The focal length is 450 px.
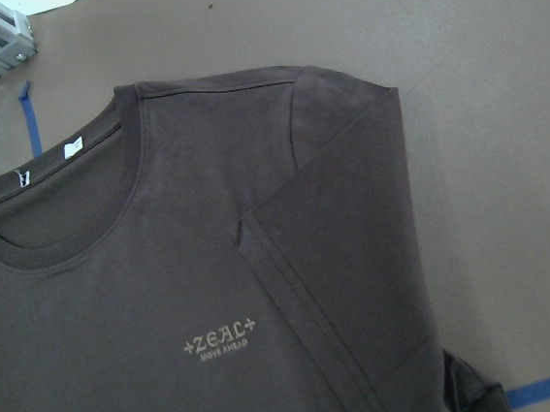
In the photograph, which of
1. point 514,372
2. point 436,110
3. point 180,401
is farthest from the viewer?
point 180,401

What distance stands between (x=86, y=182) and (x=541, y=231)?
0.320 m

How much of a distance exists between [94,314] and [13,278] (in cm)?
8.9

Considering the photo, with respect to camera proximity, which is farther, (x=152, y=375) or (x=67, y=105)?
(x=67, y=105)

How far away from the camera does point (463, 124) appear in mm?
268

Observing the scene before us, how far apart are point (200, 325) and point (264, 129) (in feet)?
0.463

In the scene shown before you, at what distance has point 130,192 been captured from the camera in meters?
0.343

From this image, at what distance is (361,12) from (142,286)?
9.65 inches

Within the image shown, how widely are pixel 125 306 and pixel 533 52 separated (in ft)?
1.030

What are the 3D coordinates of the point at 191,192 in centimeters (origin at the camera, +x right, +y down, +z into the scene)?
(-6.0, -1.0, 32.4)

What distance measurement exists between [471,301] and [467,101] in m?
0.119

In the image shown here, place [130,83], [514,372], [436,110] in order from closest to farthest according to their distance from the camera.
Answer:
1. [514,372]
2. [436,110]
3. [130,83]

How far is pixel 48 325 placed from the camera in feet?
1.140

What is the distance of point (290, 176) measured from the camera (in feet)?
0.983

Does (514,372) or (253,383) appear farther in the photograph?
(253,383)

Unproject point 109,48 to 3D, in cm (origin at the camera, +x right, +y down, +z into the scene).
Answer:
(-13.7, -13.0, 37.5)

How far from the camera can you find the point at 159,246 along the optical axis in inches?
12.80

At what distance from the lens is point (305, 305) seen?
0.919ft

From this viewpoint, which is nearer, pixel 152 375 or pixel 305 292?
pixel 305 292

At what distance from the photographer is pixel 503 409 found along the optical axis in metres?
0.229

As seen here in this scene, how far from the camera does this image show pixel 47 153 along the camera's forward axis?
38.0 cm

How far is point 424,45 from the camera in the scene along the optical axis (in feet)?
0.936

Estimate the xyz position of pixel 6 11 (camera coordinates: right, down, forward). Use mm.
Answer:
(-221, -160, 372)
